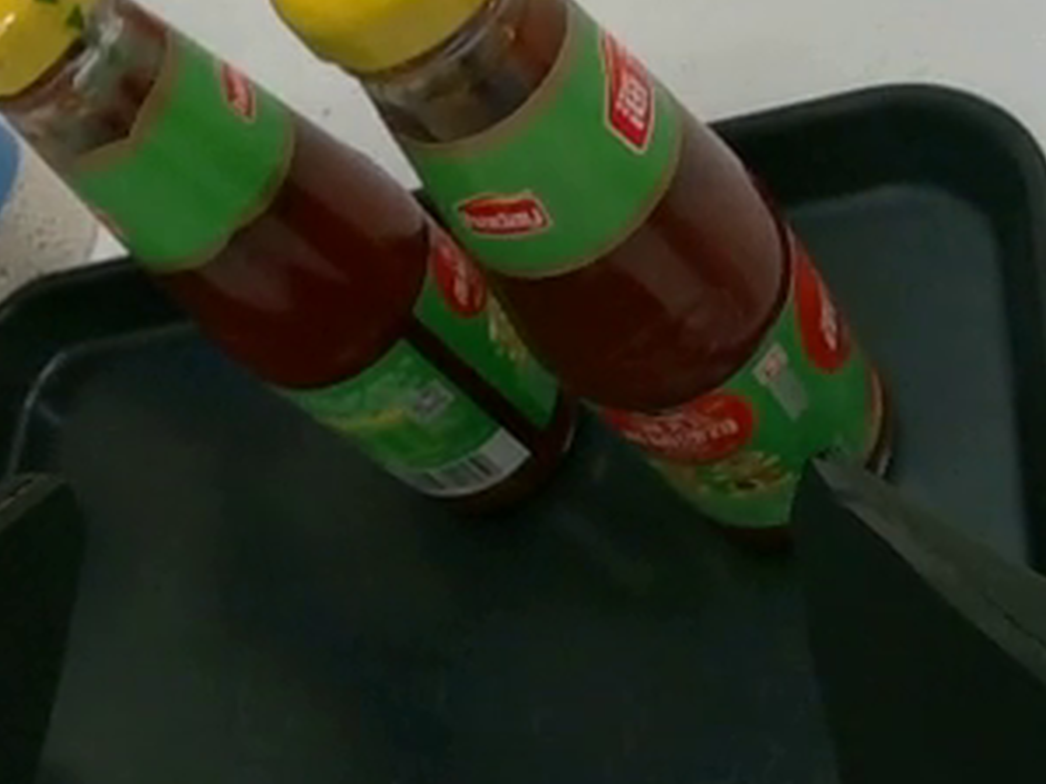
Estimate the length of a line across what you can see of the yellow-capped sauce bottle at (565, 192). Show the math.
Physical size ~ 4.0 cm
Endpoints: (477, 260), (677, 107)
Size in the image = sqrt((677 - 477)**2 + (260 - 107)**2) = 252 px
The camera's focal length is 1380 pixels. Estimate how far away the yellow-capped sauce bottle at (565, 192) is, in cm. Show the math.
Depth = focal length * physical size / size in the image = 1380 * 4.0 / 252 = 21.9 cm
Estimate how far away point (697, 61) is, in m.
0.394
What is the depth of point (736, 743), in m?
0.302
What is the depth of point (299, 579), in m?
0.378
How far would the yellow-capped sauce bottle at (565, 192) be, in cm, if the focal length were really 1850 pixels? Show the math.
Depth = focal length * physical size / size in the image = 1850 * 4.0 / 252 = 29.4 cm
